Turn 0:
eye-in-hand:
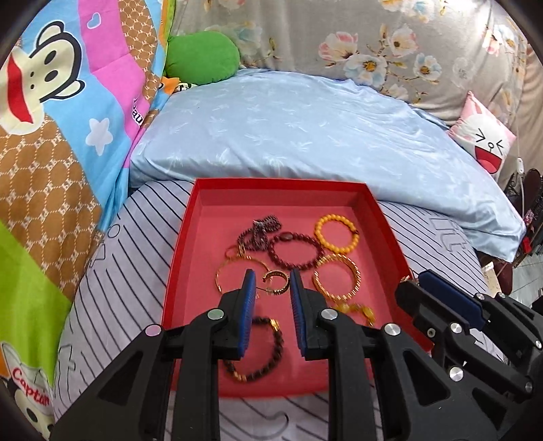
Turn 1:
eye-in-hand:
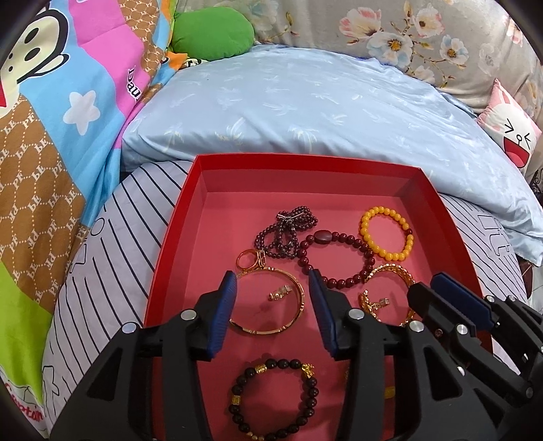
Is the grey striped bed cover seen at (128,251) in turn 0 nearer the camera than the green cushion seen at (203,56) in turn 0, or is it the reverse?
The grey striped bed cover is nearer the lens.
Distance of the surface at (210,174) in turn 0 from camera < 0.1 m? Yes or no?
no
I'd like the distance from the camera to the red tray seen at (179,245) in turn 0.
About 0.191 m.
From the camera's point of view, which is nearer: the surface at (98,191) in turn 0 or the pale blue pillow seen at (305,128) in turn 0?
The surface at (98,191) in turn 0, I think.
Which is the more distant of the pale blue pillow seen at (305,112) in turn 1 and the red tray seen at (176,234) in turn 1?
Probably the pale blue pillow.
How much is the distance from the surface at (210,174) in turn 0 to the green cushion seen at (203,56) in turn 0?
That's roughly 0.653 m.
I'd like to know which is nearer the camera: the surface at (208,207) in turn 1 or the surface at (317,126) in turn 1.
The surface at (208,207) in turn 1, it seems.
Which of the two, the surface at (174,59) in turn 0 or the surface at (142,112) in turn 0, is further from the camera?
The surface at (174,59) in turn 0 is further.
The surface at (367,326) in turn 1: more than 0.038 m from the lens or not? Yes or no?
yes
